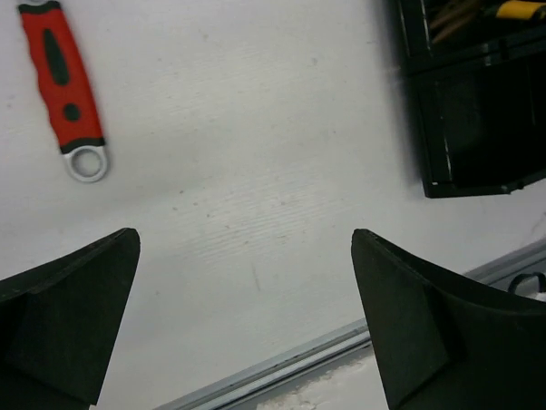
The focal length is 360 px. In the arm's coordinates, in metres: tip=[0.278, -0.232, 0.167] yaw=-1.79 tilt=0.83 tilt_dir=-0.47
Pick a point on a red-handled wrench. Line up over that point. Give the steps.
Red-handled wrench: pixel (61, 75)
Where the gripper would land: (200, 199)
Error right in the picture ≈ -0.104 m
Error up in the picture ≈ 0.097 m
Picture right, in the arm's axes = (cos(yaw), sin(yaw)) = (cos(-1.79), sin(-1.79)) = (-0.217, -0.976)
Picture up, in the arm's axes = (-sin(yaw), cos(yaw)) = (0.976, -0.217)
Move = error right × picture right + error up × picture up = -0.104 × (-0.217, -0.976) + 0.097 × (0.976, -0.217) = (0.117, 0.080) m
Target = tip + move = (0.278, -0.232) + (0.117, 0.080) = (0.395, -0.152) m
Length of the move = √(0.117² + 0.080²) = 0.142 m
Lined up to begin with (within 0.02 m)? 0.142 ≥ 0.02, so no
